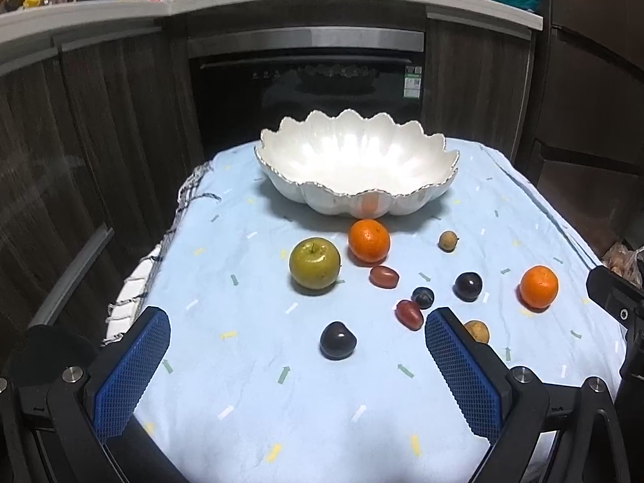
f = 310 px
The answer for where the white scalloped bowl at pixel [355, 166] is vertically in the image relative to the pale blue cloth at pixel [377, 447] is up.
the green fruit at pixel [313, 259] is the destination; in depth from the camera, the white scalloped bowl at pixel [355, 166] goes closer
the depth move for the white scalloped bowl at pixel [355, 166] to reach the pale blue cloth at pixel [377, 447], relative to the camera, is closer
